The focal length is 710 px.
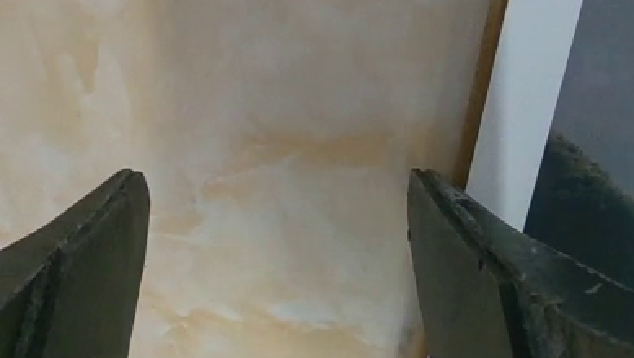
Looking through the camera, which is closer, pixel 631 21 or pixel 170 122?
pixel 631 21

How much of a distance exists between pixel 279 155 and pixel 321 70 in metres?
0.02

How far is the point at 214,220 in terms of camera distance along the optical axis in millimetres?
177

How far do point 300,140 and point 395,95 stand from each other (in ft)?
0.08

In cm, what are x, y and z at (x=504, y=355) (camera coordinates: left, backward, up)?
(-2.3, -9.2, -2.2)

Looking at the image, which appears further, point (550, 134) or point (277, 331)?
point (277, 331)

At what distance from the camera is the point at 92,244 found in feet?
0.34

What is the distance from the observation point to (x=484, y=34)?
13.7 centimetres

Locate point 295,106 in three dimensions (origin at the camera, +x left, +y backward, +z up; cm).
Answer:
(0.5, -15.7, 1.6)

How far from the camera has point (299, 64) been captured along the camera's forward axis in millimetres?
153

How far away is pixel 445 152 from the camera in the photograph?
15.0 centimetres

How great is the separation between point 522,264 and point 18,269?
0.07 meters

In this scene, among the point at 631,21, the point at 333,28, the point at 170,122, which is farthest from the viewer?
the point at 170,122

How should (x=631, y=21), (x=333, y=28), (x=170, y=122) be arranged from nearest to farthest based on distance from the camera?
1. (x=631, y=21)
2. (x=333, y=28)
3. (x=170, y=122)

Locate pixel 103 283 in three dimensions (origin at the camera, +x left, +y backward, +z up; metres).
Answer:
(0.034, -0.112, -0.016)

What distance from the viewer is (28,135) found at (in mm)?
188

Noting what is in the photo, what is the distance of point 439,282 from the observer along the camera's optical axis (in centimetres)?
12.6

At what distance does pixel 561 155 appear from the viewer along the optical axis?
0.14 m

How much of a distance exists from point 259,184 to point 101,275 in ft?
0.21

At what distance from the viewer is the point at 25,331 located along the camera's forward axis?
0.260 ft

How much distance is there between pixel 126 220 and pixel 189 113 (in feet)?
0.16

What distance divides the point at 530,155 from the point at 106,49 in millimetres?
101
